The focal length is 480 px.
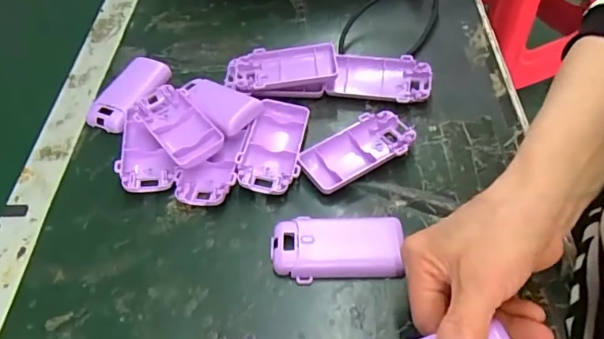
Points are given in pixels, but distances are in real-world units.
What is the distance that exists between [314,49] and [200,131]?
13.9cm

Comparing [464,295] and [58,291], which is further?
[58,291]

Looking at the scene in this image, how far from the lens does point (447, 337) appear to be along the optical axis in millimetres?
237

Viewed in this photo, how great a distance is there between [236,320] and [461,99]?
275 mm

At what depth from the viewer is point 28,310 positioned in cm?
33.4

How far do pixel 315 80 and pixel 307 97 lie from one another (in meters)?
0.021

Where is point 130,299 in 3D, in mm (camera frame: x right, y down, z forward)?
(-121, 92, 332)

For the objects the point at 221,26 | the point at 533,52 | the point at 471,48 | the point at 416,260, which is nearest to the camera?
the point at 416,260

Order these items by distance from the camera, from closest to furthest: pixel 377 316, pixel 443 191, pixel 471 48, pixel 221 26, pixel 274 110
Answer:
pixel 377 316
pixel 443 191
pixel 274 110
pixel 471 48
pixel 221 26

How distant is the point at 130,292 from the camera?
33.6cm

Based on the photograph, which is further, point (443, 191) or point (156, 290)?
point (443, 191)

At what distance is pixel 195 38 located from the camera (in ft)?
1.721

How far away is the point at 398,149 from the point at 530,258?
0.526 ft

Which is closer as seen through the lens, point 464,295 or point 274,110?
point 464,295

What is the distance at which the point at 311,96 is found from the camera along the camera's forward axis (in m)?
0.444

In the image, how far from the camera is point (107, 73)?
1.596 feet

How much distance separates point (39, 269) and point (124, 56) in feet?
0.836

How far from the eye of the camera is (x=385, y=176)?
1.274 ft

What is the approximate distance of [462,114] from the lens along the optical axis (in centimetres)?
42.7

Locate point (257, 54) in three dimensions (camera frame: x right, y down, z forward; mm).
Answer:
(-43, -112, 454)

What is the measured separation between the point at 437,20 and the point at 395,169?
0.665 feet

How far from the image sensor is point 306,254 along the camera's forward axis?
33.7 cm

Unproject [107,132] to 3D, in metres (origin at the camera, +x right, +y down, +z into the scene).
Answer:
(-0.181, -0.035, 0.432)
